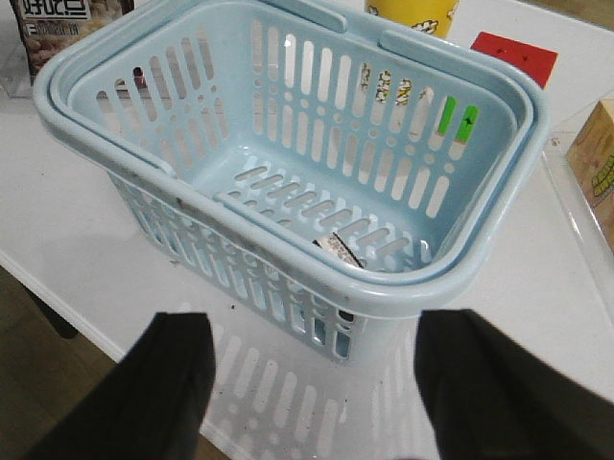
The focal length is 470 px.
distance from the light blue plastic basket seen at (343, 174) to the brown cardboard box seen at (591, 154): 257 millimeters.
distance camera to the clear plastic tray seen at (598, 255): 468 millimeters.
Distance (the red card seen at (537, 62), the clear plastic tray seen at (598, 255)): 210 millimeters.
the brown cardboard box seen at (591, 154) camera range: 494 millimeters.
